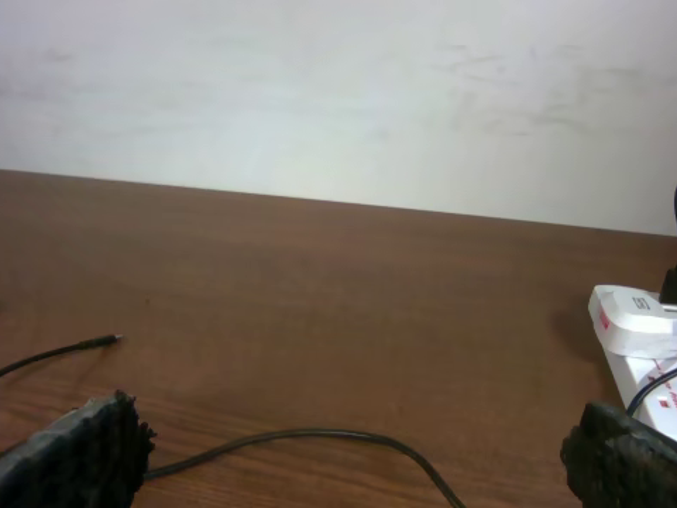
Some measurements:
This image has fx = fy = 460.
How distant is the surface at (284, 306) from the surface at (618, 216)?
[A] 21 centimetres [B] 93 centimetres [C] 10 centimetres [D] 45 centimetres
D
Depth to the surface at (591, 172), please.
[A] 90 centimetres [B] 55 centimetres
B
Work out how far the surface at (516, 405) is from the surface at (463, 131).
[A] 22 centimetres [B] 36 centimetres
B
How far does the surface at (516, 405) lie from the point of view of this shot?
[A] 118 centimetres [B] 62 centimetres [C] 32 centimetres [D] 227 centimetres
C
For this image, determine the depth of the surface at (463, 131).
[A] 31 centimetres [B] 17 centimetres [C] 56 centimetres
C
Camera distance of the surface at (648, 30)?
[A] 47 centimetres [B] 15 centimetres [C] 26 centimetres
A
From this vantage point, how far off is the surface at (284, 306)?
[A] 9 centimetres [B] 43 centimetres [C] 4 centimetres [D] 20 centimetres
B
